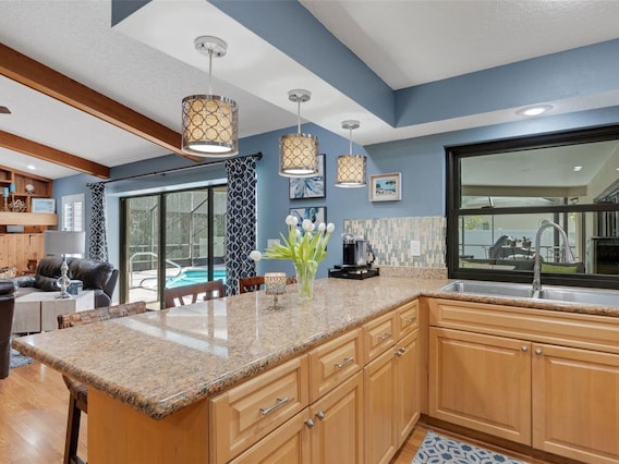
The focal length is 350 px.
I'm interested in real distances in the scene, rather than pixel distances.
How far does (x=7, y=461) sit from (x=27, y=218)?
6522 millimetres

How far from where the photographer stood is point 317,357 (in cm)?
127

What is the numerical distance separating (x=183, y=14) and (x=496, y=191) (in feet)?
8.10

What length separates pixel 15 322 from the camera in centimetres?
384

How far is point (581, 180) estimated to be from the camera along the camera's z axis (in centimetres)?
249

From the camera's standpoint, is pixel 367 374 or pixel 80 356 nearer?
pixel 80 356

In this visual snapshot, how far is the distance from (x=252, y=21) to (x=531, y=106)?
1.78m

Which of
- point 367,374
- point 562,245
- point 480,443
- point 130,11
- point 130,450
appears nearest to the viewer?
point 130,450

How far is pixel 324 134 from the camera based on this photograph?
3348 millimetres

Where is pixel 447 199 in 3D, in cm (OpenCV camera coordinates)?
(111, -26, 285)

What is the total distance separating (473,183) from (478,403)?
163cm

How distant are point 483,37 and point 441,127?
751 mm

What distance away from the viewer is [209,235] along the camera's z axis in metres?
4.81

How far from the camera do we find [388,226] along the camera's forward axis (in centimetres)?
303

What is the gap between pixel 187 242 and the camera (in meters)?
5.28

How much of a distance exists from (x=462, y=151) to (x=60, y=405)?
12.0ft

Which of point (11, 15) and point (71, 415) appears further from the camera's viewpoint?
point (11, 15)

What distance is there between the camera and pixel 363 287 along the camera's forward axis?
2416mm

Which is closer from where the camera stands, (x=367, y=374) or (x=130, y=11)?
(x=130, y=11)

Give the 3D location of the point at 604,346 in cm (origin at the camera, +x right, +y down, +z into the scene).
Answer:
(147, 57, 179)

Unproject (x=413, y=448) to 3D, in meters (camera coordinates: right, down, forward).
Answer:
(0.62, 1.28, 2.11)

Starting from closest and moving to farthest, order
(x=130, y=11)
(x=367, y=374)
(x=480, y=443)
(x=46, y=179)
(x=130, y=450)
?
1. (x=130, y=450)
2. (x=130, y=11)
3. (x=367, y=374)
4. (x=480, y=443)
5. (x=46, y=179)

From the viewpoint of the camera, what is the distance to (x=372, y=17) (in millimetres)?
1818
